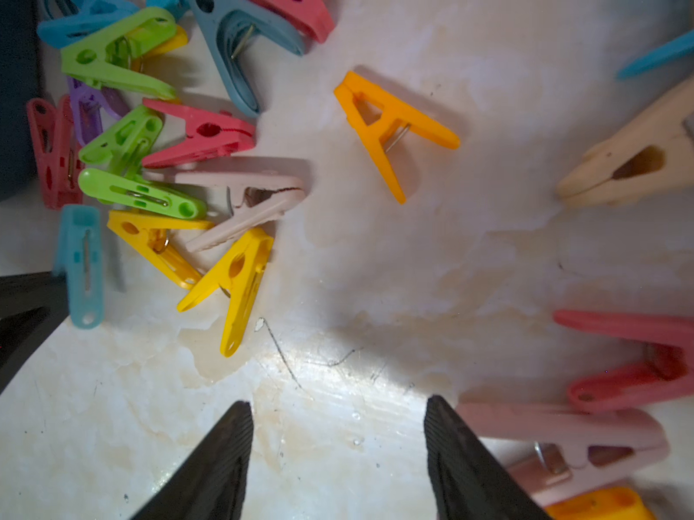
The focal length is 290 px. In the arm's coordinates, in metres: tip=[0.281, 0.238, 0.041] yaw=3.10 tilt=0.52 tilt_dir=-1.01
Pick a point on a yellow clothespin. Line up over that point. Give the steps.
Yellow clothespin: at (237, 273)
Going straight down, the gripper lands at: (366, 375)
Gap right in the image ≈ -0.058 m
Gap up in the image ≈ 0.041 m
Image right, in the arm's axes = (cos(yaw), sin(yaw)) = (cos(3.10), sin(3.10)) = (-0.999, 0.042)
Image up, in the arm's axes = (-sin(yaw), cos(yaw)) = (-0.042, -0.999)
Move = gap right × image right + gap up × image up = -0.058 × (-0.999, 0.042) + 0.041 × (-0.042, -0.999) = (0.056, -0.043) m
Goal = tip + move = (0.281, 0.238) + (0.056, -0.043) = (0.337, 0.195) m
Distance to move = √(0.056² + (-0.043)²) = 0.071 m
Lined up before the move (within 0.02 m)? 0.071 ≥ 0.02, so no
